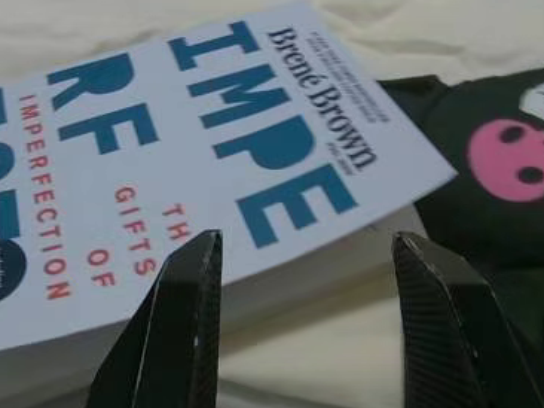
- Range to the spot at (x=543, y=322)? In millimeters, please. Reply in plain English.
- From where the picture was taken, the spot at (x=543, y=322) is about 232 mm away.
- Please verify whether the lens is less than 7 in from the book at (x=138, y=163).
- No.
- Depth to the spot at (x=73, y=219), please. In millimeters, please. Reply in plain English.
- Along the camera's viewing axis, the spot at (x=73, y=219) is 225 mm out.
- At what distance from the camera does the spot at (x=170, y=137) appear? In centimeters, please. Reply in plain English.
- The camera sees the spot at (x=170, y=137) at a depth of 25 cm.
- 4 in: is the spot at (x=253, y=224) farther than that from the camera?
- Yes.
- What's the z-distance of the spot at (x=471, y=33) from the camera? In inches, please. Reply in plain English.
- The camera is separated from the spot at (x=471, y=33) by 12 in.
